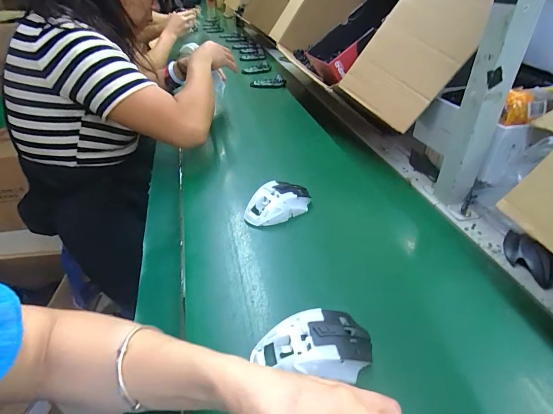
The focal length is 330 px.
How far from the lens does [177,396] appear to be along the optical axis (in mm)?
254

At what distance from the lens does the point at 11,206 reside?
156.1 centimetres

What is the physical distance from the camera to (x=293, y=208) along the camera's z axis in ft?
1.67

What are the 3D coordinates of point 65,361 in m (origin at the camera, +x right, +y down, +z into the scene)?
(-0.178, 0.130, 0.279)

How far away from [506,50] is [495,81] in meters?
0.04

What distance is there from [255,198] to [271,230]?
2.34 inches

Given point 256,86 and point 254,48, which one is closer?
point 256,86

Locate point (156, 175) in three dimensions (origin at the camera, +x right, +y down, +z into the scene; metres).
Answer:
(-0.226, -0.060, 0.618)

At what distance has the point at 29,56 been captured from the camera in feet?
1.91

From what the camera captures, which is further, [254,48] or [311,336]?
[254,48]

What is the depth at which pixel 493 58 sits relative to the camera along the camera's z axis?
410mm

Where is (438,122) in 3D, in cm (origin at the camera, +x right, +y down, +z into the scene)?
(28.5, -14.9, 57.9)

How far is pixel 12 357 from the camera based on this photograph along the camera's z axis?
245 millimetres

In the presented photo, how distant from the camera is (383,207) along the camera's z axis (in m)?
0.56

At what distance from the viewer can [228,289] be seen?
0.40 metres

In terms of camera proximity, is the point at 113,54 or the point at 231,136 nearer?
the point at 113,54

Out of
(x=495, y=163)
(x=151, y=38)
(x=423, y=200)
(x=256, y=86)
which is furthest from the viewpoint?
(x=151, y=38)

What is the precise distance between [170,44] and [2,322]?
4.344 ft

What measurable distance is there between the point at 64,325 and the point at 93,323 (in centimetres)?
2.2

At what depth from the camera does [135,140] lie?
2.599ft

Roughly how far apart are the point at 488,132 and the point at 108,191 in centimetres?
73.6

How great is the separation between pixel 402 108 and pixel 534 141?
0.19m

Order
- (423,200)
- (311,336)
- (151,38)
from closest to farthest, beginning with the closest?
(311,336)
(423,200)
(151,38)
